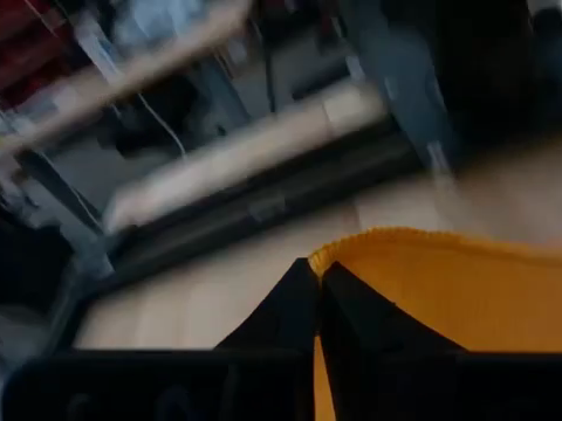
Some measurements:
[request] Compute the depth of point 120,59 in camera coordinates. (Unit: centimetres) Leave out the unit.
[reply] 162.6
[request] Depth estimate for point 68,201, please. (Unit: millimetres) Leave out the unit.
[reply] 2194
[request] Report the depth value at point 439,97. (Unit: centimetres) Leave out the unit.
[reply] 26.4
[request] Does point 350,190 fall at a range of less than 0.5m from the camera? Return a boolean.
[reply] true
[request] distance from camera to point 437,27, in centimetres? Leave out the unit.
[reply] 21.5
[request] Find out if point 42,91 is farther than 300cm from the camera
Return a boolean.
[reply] false
